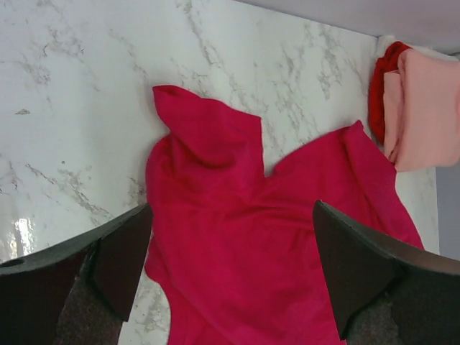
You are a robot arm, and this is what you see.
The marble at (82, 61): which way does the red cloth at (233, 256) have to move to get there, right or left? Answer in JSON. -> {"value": "left"}
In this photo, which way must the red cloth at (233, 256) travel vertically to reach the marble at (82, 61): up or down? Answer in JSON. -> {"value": "up"}
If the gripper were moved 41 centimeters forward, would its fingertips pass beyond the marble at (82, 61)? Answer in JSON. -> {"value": true}
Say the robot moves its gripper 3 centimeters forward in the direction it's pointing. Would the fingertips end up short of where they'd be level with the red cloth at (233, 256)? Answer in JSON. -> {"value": true}
